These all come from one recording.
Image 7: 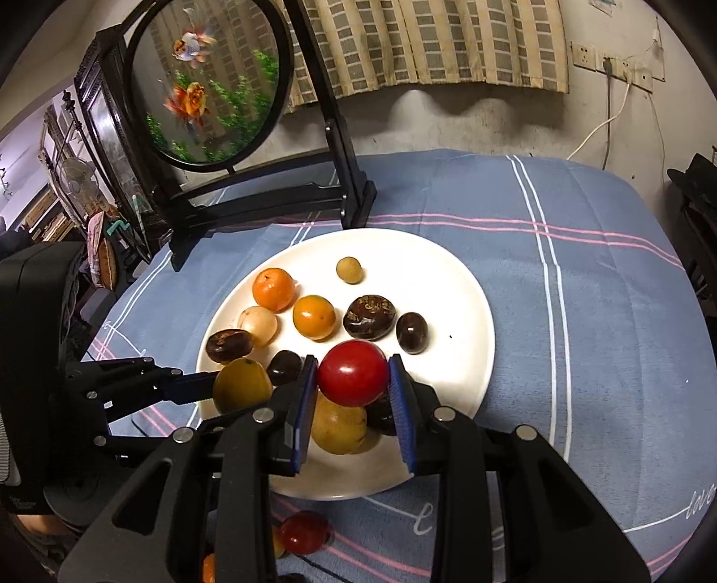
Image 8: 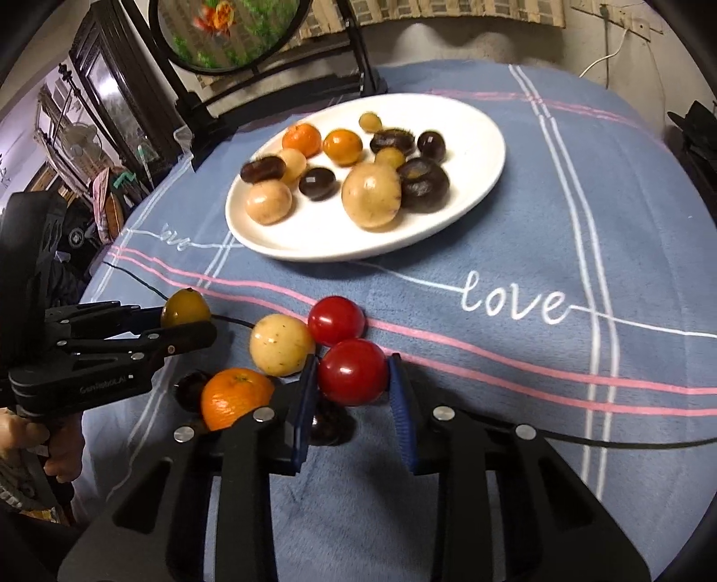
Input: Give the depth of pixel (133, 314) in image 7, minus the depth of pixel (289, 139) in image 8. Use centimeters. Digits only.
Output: 9.9
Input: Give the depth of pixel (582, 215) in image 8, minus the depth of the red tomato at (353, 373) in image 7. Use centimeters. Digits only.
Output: 3.3
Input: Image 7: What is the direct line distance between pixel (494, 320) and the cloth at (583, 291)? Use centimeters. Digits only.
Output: 9.5
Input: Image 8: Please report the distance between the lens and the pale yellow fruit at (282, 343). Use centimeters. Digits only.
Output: 14.2
